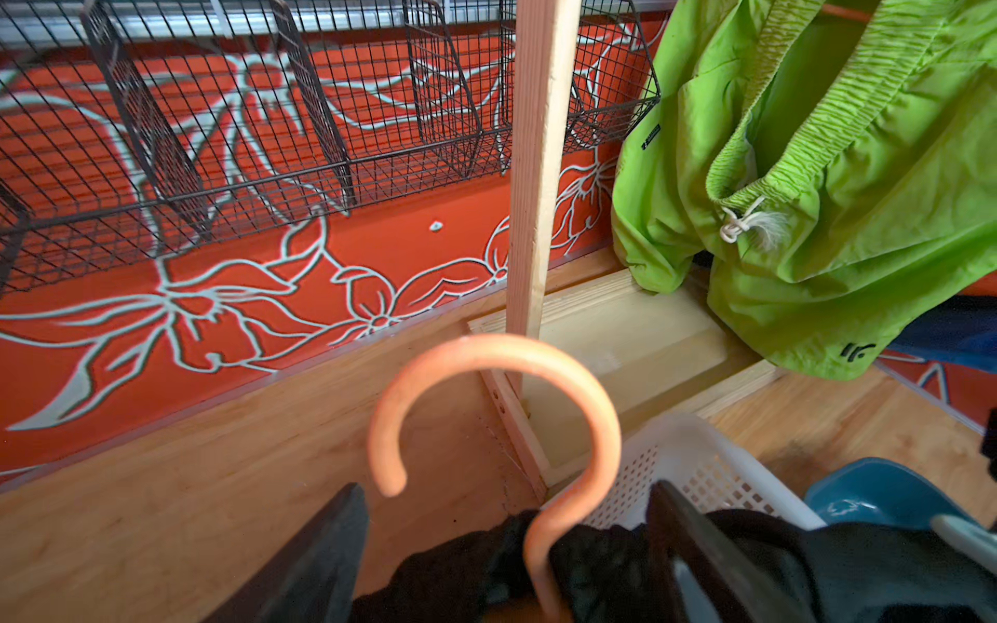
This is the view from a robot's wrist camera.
Q1. How far ahead of your fingertips is the white basket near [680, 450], counting only the way the gripper faces? Give it in mm. Leave out the unit.
A1. 192

Q2. How much do the fingers need to go left or right to get in line with the white basket? Give it in mm. Leave out the unit. Use signs: + is right.
A2. +180

